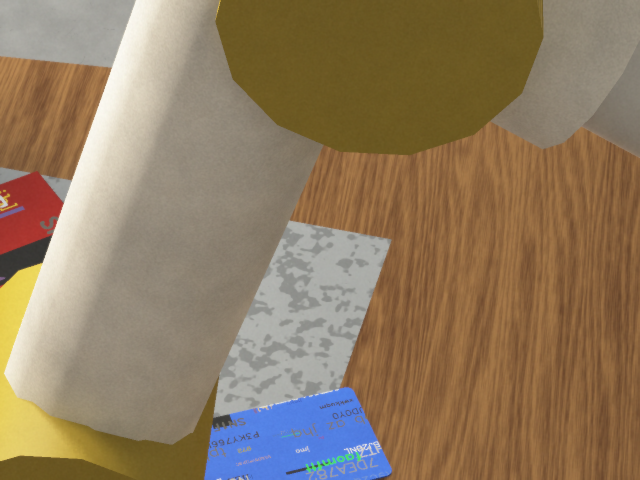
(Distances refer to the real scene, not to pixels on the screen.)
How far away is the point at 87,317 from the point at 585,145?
0.468m

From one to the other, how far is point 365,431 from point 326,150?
19.1 centimetres

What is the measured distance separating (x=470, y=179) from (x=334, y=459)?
198mm

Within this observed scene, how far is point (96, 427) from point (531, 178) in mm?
419

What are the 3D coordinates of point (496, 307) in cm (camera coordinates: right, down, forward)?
(8.0, 3.1, 98.5)

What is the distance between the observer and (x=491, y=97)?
584 mm

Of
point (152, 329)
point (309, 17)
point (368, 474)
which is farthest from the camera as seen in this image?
point (368, 474)

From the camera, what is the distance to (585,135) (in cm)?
108.0

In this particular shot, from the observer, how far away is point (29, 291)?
2.423ft

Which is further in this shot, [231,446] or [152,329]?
[231,446]

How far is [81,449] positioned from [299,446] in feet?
0.820

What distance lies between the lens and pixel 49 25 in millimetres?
2727

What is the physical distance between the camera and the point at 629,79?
23.79 inches

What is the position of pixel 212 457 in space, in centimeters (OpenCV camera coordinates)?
(-4.5, 9.2, 91.1)

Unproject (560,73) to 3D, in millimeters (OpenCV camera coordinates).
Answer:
(66, -46, 592)

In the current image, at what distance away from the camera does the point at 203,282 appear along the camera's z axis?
0.642 meters

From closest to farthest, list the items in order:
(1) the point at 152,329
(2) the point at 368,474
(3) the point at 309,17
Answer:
(3) the point at 309,17
(1) the point at 152,329
(2) the point at 368,474

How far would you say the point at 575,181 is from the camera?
1053 mm

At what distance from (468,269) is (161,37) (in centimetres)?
43.0

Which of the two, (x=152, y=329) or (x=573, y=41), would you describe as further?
(x=152, y=329)

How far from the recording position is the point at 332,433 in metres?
0.923

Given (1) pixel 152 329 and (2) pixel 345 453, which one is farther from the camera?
(2) pixel 345 453

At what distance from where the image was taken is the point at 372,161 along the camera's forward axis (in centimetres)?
106.1
